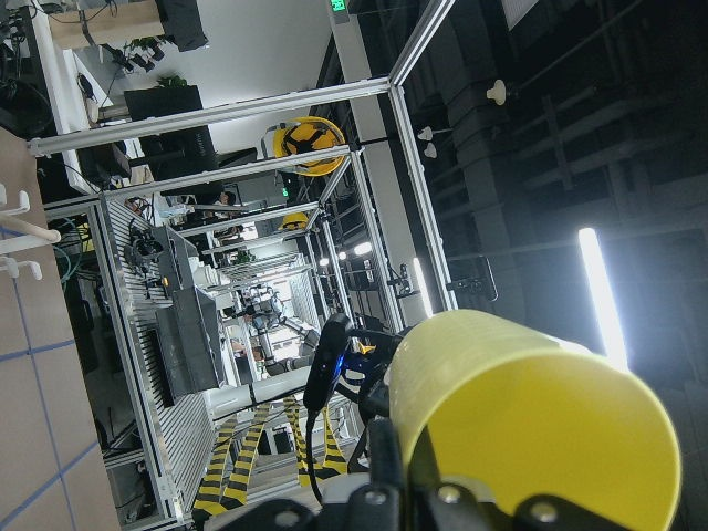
distance from camera to the spot at (462, 360) (inches)	5.7
distance from camera to the spot at (122, 137) (inches)	49.8
distance from camera to the spot at (633, 474) (inches)	6.1
distance from camera to the spot at (623, 471) (inches)	6.2
distance from camera to the spot at (38, 294) (inches)	41.8
distance from camera to the spot at (118, 303) (inches)	68.5
the spot at (85, 461) distance to camera (inches)	43.1
straight-line distance the spot at (118, 303) to the spot at (633, 474) (inches)	71.7
